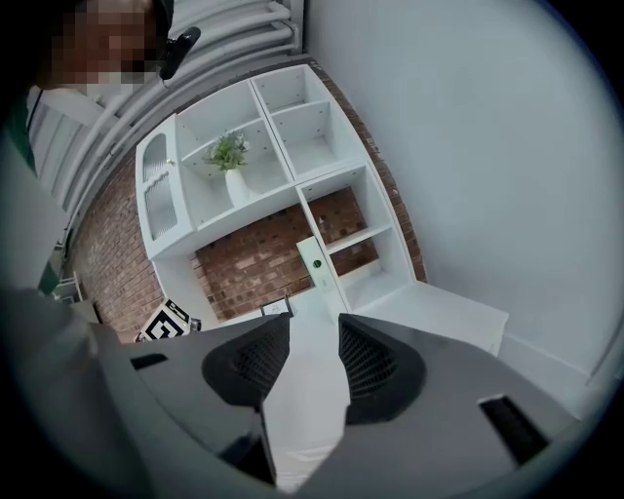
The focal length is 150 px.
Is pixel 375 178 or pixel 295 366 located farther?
pixel 375 178

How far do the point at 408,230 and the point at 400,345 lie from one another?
3.273 ft

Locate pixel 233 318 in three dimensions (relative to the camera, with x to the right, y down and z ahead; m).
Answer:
(-0.501, 0.469, 0.794)

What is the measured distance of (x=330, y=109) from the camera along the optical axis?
0.52 m

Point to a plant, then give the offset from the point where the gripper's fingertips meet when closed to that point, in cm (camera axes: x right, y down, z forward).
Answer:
[229, 156], offset (-32.4, -39.5, 37.6)

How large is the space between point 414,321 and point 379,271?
422mm

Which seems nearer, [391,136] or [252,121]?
[252,121]

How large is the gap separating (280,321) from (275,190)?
0.47 metres

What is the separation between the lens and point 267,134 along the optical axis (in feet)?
1.86

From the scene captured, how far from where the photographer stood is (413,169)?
647 millimetres

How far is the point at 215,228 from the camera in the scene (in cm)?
54.5

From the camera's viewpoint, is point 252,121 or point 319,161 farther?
point 319,161

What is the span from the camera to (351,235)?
0.72m

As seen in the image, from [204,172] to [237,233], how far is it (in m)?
0.37

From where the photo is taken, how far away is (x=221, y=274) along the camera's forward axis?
0.79 m

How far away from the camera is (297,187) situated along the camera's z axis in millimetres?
490

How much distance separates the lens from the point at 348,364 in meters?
0.09

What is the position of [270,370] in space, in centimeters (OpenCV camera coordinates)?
(-2.8, 8.3, 7.5)
